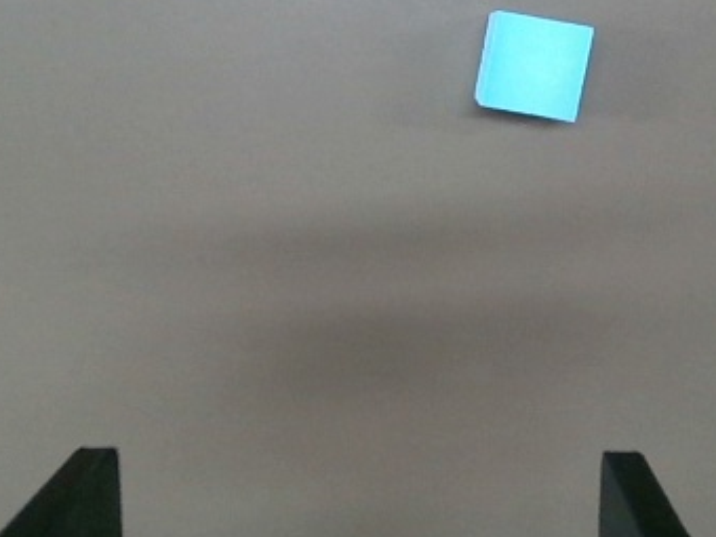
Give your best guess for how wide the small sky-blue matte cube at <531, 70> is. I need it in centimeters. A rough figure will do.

7

